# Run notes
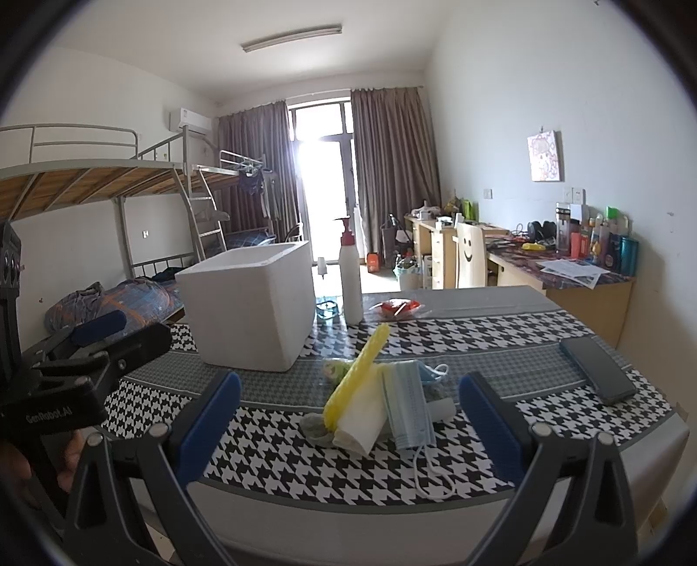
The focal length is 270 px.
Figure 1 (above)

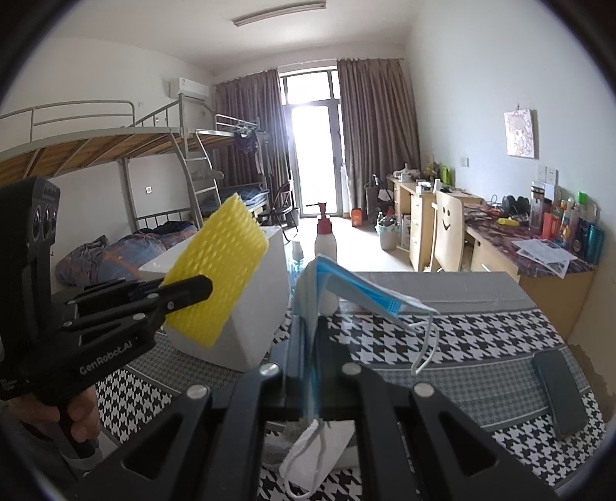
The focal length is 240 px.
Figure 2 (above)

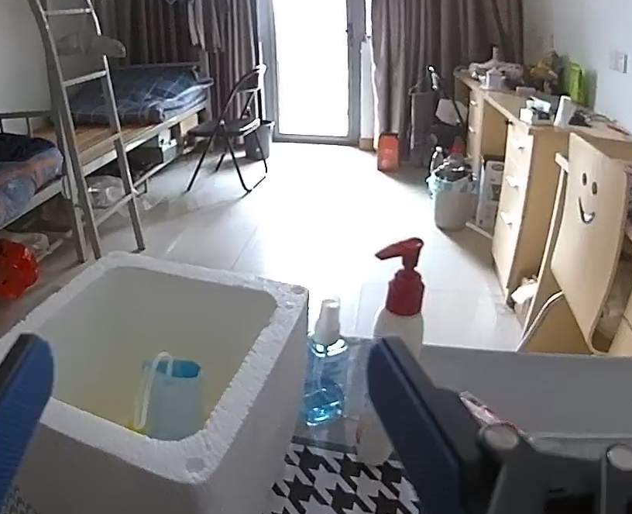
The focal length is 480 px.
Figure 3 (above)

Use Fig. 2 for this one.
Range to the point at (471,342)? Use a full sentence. Along the camera's viewing axis, the point at (471,342) is 28.8 centimetres out.
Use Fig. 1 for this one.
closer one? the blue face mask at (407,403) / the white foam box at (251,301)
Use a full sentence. Checking the blue face mask at (407,403) against the white foam box at (251,301), the one with less depth is the blue face mask.
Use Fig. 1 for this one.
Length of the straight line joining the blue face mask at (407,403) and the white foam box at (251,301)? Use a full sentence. The blue face mask at (407,403) and the white foam box at (251,301) sit about 22.7 centimetres from each other.
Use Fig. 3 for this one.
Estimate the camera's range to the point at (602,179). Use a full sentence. From the lens, the point at (602,179) is about 90.5 centimetres away.
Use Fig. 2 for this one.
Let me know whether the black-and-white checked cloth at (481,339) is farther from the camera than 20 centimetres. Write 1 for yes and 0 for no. 1
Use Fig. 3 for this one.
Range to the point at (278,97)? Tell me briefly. The depth of the point at (278,97) is 364.9 centimetres.
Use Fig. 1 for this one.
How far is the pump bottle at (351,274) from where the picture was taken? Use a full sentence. The pump bottle at (351,274) is at a depth of 45.6 centimetres.
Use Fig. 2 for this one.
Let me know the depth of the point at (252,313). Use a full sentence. The camera is separated from the point at (252,313) by 25.9 centimetres.
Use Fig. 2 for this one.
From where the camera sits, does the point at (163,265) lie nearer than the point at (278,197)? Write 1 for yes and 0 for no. 1
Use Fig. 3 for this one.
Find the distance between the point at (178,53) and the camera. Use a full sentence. Looking through the camera, the point at (178,53) is about 339.1 centimetres away.
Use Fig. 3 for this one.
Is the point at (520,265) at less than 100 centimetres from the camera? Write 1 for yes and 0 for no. 0
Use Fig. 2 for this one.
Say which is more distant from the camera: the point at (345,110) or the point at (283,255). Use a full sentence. Checking the point at (345,110) against the point at (283,255), the farther from the camera turns out to be the point at (345,110).
